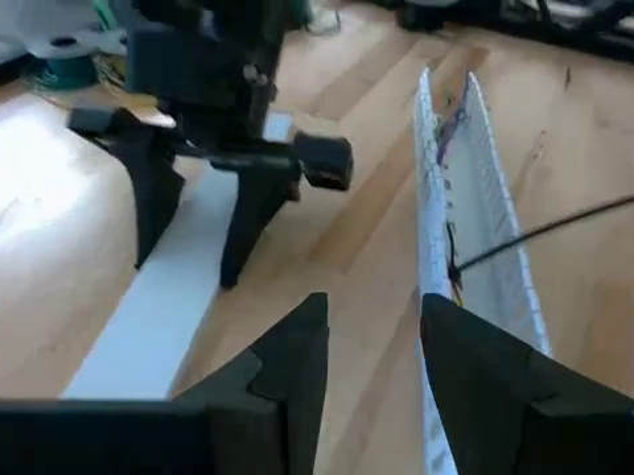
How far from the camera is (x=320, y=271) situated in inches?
11.92

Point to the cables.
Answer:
(445, 141)

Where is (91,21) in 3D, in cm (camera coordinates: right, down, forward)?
(-26.7, -25.7, 51.7)

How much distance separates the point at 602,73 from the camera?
0.516 m

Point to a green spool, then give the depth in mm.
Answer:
(65,48), 455 mm

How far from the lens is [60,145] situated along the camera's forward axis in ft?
1.312

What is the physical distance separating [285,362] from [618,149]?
461mm

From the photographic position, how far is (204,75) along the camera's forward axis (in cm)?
24.1

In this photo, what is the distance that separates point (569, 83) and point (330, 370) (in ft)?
1.513

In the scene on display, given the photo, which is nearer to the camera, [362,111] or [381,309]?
[381,309]

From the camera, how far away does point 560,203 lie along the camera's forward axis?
1.148ft

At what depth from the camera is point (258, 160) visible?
0.863 ft

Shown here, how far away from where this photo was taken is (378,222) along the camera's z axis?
0.334m

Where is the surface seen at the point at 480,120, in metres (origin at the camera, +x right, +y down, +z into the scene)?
(0.144, -0.103, 0.372)

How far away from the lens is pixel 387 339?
0.876 feet

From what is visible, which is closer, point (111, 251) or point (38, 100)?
point (111, 251)

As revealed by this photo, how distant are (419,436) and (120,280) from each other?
21.7 cm

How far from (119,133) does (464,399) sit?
26.1 centimetres

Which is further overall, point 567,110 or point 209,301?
point 567,110
